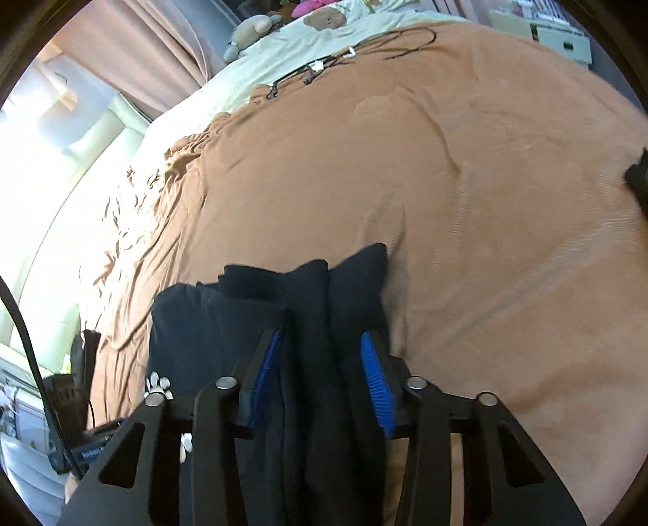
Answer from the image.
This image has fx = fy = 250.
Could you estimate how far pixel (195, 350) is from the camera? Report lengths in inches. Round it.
8 in
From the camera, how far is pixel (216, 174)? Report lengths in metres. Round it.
0.45 m
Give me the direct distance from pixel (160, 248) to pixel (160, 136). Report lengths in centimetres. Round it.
81 cm
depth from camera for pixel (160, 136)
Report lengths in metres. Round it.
0.87 m
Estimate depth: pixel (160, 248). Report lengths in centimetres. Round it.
46 cm
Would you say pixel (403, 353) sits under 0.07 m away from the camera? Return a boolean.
False
